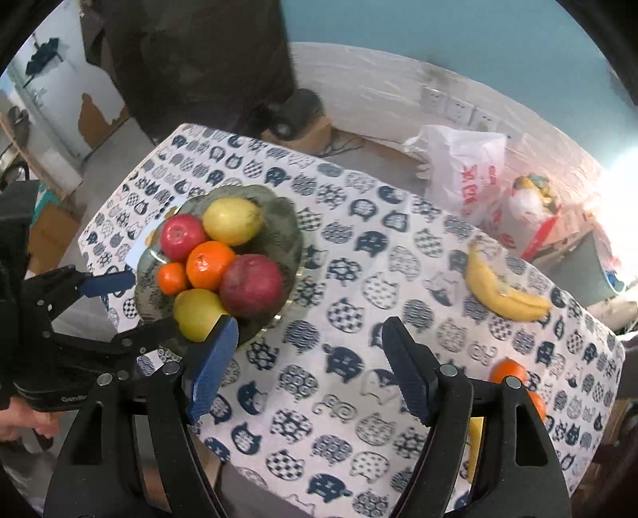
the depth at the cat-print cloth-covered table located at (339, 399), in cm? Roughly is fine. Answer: 22 centimeters
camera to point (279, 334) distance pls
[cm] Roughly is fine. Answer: 26 centimeters
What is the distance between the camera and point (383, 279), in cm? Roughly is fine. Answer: 27 centimeters
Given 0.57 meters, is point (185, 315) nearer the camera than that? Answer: yes
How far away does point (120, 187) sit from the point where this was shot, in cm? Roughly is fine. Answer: 44 centimeters
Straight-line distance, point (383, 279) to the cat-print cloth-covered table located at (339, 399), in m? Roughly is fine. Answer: 0.14 meters
